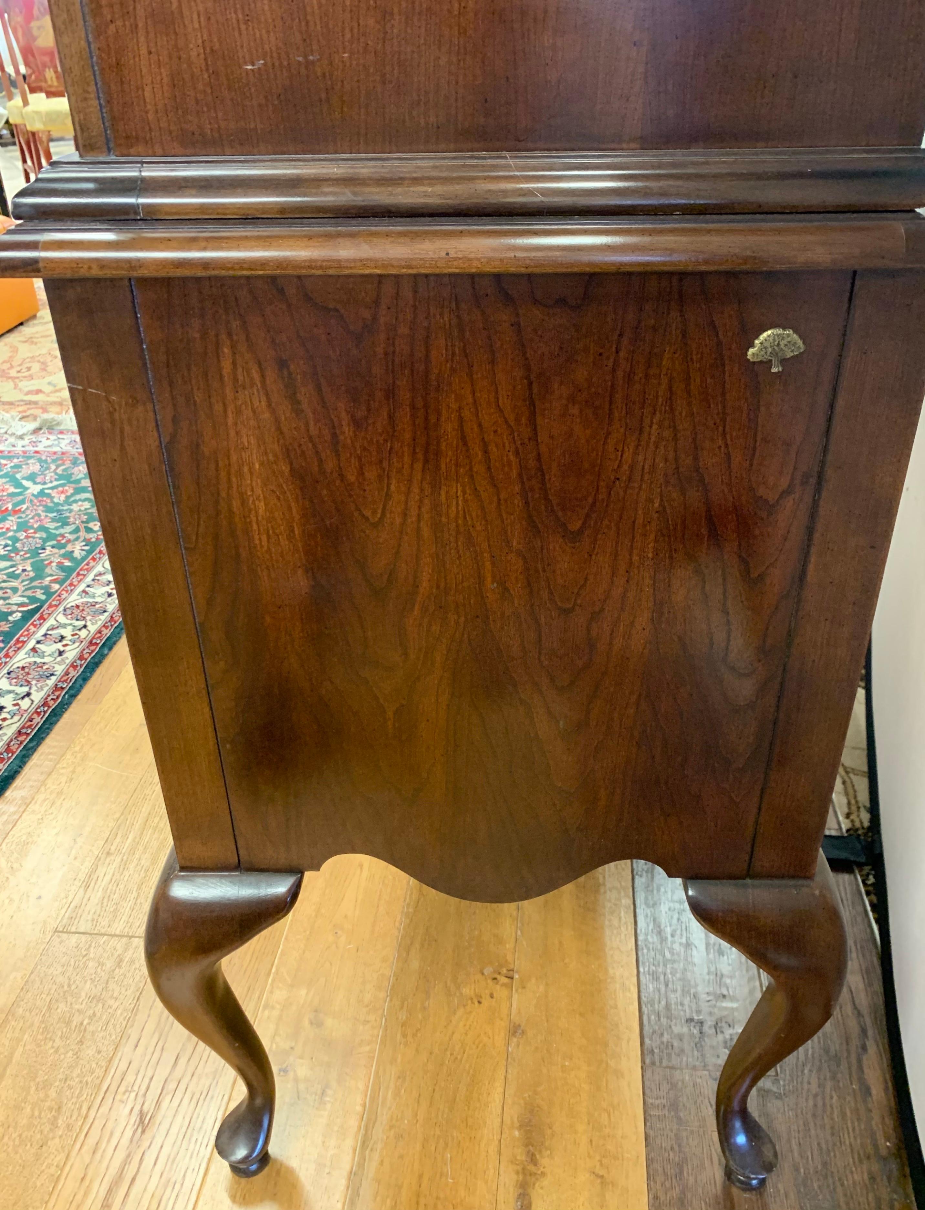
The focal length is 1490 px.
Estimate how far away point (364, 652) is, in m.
1.021
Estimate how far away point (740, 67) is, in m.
0.855
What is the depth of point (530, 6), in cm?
84.5
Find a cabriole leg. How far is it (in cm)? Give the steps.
Pixel: (784, 1006)
Edges: (745, 1187), (820, 853)
Size in the image = √((820 − 745)² + (1187 − 853)²) = 342 px
Real size ≈ 26.0 cm
Distance from the camera = focal length × real size ÷ size in the image = 1490 × 26.0 ÷ 342 = 113.3 cm
